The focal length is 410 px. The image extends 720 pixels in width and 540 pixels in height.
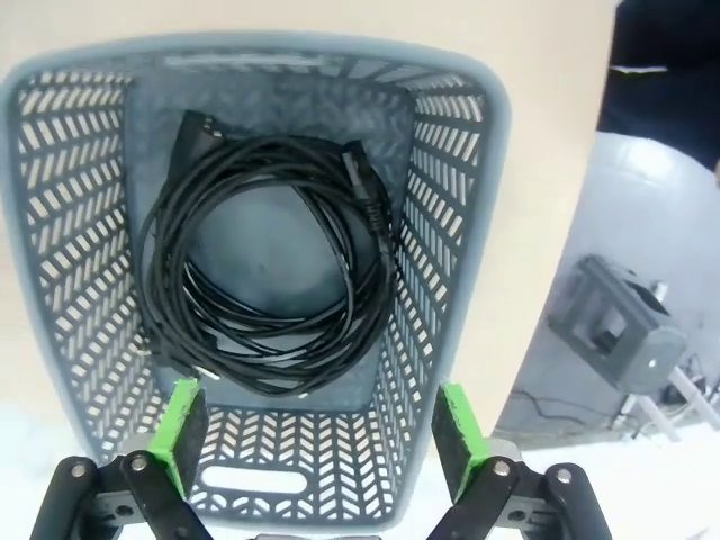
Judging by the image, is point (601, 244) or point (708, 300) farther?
point (708, 300)

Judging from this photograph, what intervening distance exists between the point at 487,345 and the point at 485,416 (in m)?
0.09

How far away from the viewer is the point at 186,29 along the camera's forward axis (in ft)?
0.71

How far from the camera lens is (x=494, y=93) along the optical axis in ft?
0.45

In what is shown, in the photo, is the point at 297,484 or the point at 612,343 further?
the point at 612,343

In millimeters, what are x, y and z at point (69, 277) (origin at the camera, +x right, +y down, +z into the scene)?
(-169, -2, 197)

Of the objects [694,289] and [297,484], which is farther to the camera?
[694,289]

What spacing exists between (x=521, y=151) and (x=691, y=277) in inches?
65.86

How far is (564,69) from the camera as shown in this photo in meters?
0.24

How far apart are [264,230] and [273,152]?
66mm

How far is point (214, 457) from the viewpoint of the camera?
0.30 metres

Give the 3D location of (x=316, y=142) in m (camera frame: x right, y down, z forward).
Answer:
(-0.026, -0.085, 0.242)

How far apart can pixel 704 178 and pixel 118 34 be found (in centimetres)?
178.3

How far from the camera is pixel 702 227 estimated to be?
48.50 inches

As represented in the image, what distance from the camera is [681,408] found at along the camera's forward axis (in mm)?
1673

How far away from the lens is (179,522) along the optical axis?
2.77 inches

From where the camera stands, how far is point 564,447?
64.84 inches
